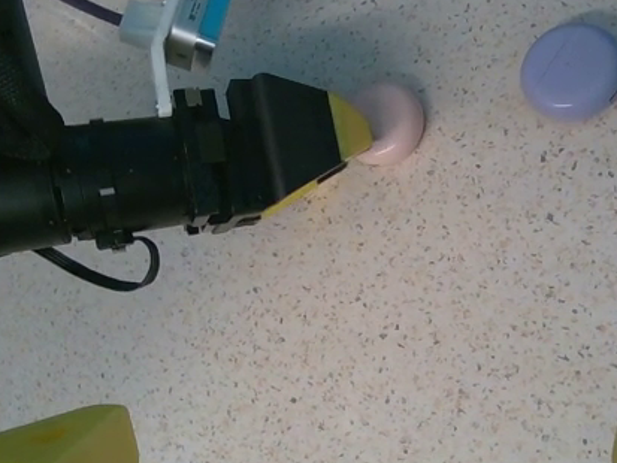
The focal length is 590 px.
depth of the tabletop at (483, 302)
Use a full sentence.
The depth of the tabletop at (483, 302) is 294 mm.
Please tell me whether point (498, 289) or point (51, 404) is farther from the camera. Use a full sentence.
Between point (498, 289) and point (51, 404), the more distant from the lens is point (51, 404).
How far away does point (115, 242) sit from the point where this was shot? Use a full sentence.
The depth of point (115, 242) is 276 mm.
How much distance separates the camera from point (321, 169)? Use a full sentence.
Point (321, 169) sits 275 mm from the camera.
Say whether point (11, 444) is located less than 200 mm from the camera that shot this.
Yes
